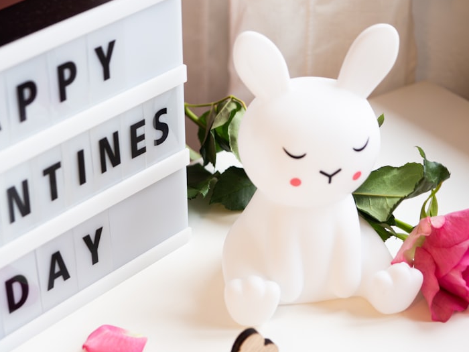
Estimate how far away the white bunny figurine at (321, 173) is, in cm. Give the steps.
Opposite edges: (257, 32), (257, 327)
True size ≈ 24.3 cm
Size in the image = 327 - 32 = 295 px
Focal length ≈ 800 px
Distance = focal length × true size / size in the image = 800 × 24.3 / 295 = 65.9 cm
